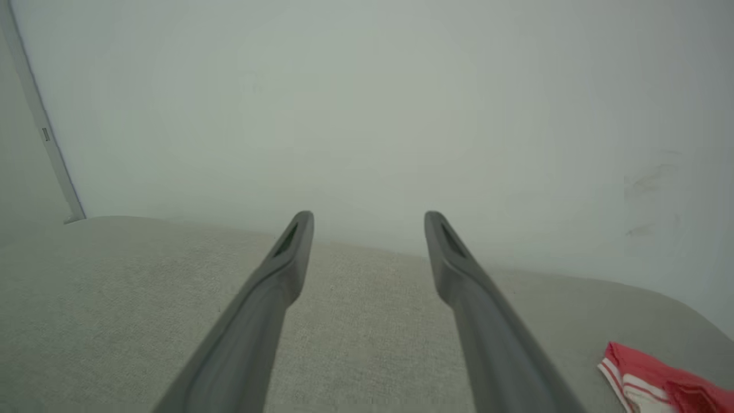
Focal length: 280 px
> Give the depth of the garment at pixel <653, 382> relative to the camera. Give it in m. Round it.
0.22 meters.
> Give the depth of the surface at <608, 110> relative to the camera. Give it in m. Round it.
0.44 meters.
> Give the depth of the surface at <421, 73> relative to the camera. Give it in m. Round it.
0.49 meters.
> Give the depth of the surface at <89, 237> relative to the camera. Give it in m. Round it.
0.48 meters.
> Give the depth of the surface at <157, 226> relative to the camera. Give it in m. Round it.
0.53 meters.
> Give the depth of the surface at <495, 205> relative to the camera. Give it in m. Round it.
0.53 meters.
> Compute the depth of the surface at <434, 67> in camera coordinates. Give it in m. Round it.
0.48 meters.
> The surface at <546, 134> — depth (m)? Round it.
0.47 meters.
